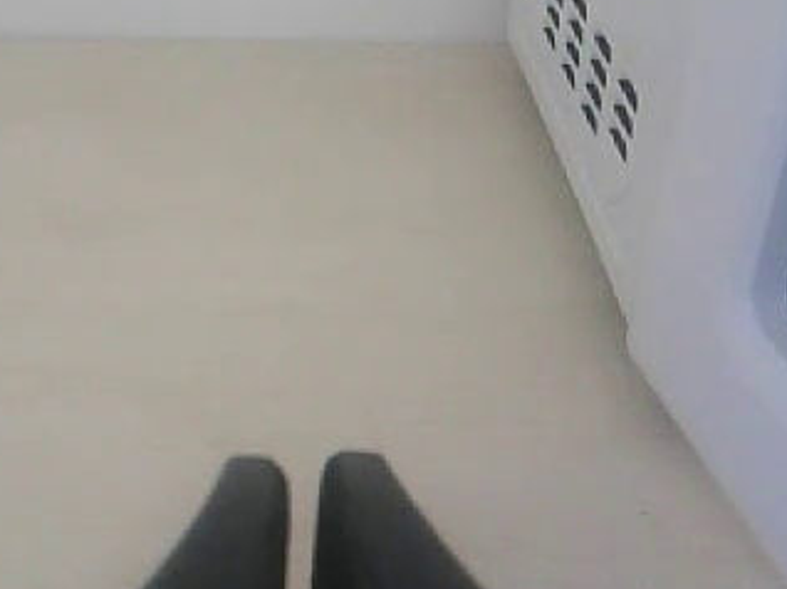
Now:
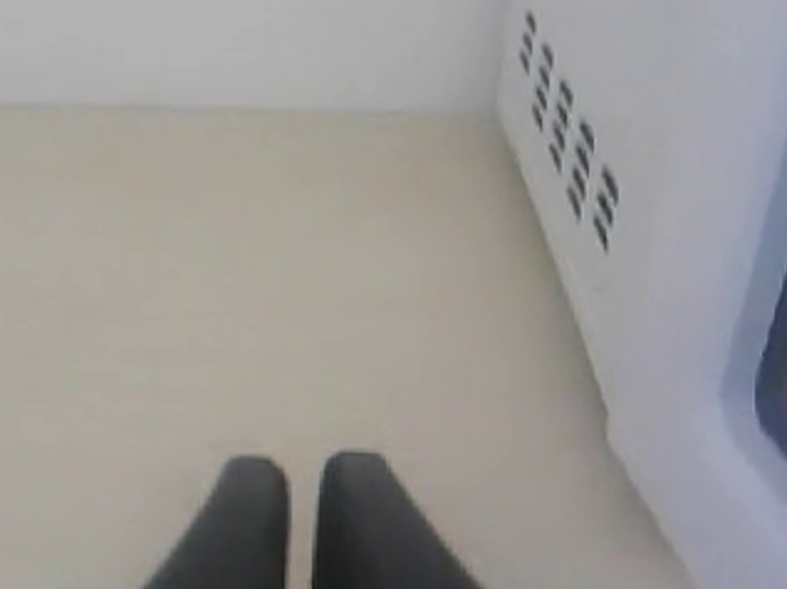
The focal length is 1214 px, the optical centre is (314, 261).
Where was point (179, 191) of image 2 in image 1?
[184, 118]
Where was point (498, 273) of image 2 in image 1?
[512, 193]
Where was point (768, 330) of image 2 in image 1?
out of view
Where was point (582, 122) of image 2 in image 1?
[598, 33]
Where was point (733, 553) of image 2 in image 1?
[764, 450]
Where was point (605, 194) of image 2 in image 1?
[623, 102]
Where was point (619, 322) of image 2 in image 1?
[641, 231]
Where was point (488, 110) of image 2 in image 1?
[496, 37]
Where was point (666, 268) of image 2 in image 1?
[693, 166]
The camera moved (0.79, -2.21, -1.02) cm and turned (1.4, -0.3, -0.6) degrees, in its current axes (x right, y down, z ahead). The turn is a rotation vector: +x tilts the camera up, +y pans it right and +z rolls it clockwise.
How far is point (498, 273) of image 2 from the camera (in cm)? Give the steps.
Match in image 1: (512, 193)
Lens distortion: small
Corrected for the turn = (512, 193) rotated by (-1.4, 0.3, 0.6) degrees = (519, 225)
Disparity in y = 225 - 273 = -48 px
Pixels from centre = 225 - 261 = -36 px
Depth = (focal length · move down - pixels from centre · move ahead) / disparity = (1214 · (-2.21) - (-36) · (-1.02)) / (-48) = (-2682.94 - 36.72) / (-48) = -2719.66 / (-48) = 56.7 cm
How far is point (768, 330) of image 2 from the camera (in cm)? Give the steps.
Match in image 1: out of view, so can't triangulate
Estimated depth ≈ 36.1 cm
